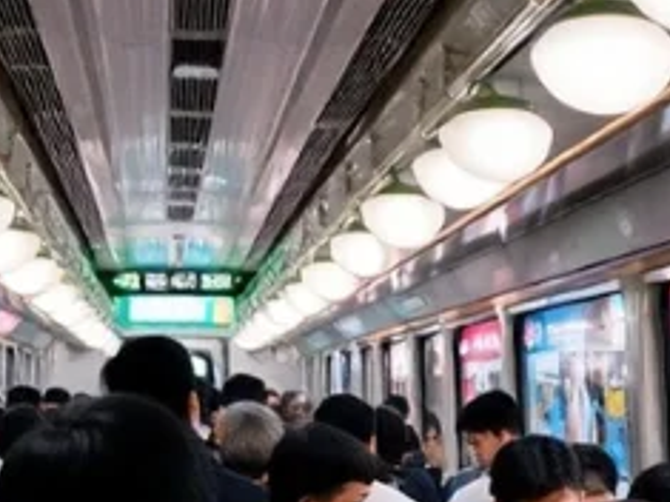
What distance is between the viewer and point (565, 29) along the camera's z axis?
3102mm

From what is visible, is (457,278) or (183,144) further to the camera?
(457,278)

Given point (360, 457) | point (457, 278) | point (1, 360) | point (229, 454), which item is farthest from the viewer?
point (1, 360)

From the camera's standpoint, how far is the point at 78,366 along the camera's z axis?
848 inches

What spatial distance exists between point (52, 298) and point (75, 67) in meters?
6.45

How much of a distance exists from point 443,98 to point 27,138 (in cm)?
311

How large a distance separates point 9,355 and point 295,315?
523cm

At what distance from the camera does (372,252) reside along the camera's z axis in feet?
25.8

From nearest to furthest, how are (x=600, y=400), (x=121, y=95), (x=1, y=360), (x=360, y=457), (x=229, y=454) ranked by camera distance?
1. (x=360, y=457)
2. (x=229, y=454)
3. (x=121, y=95)
4. (x=600, y=400)
5. (x=1, y=360)

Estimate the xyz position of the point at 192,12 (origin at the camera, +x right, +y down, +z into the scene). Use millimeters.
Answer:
(-564, -927, 4797)

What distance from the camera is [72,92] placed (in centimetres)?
589

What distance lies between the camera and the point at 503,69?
4988 mm

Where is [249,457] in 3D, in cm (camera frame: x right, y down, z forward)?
(-35, 85, 490)

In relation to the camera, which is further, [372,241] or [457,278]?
[457,278]

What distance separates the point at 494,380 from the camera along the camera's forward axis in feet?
31.3

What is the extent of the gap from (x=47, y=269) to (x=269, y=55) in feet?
16.8

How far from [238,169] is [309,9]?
3.66 metres

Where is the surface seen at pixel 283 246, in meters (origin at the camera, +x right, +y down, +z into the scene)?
(-0.51, -0.03, 11.78)

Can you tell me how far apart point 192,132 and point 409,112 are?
1.80m

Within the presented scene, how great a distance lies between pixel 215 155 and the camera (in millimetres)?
7625

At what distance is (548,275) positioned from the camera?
7.45 m

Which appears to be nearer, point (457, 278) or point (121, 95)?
point (121, 95)

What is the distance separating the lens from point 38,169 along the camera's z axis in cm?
787
